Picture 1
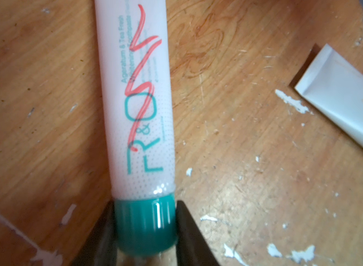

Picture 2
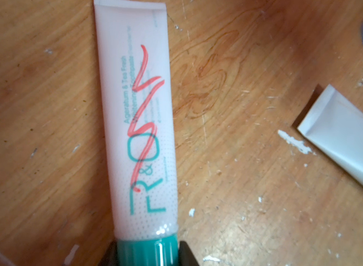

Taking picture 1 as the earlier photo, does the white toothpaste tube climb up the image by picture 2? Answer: no
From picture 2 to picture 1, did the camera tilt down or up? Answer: down
